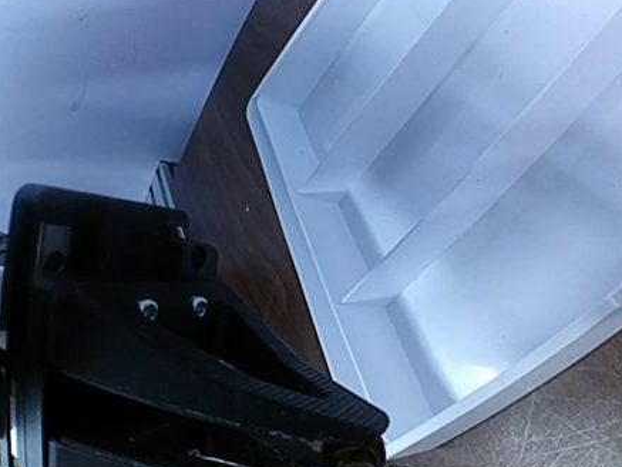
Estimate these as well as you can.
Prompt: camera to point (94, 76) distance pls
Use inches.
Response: 21.3

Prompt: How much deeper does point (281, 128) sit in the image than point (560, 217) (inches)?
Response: 6.1

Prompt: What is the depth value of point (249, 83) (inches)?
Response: 18.3

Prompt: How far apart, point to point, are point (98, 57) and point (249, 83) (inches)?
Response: 8.6

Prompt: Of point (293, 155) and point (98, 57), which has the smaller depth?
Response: point (293, 155)

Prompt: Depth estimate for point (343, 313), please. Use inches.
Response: 9.5

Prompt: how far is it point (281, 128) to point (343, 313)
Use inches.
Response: 6.2

